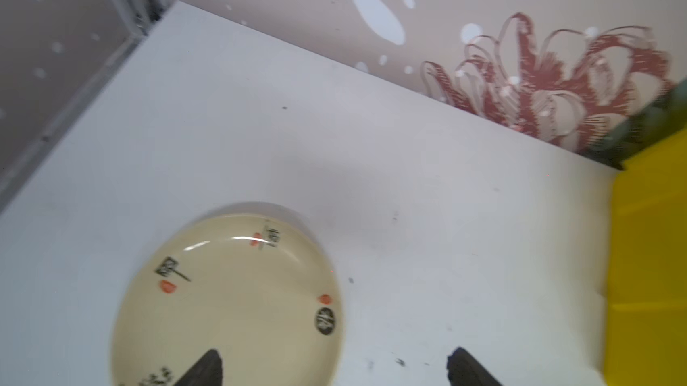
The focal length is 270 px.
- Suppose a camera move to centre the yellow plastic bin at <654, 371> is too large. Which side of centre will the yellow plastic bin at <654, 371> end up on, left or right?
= left
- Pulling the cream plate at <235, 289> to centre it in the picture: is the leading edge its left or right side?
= right
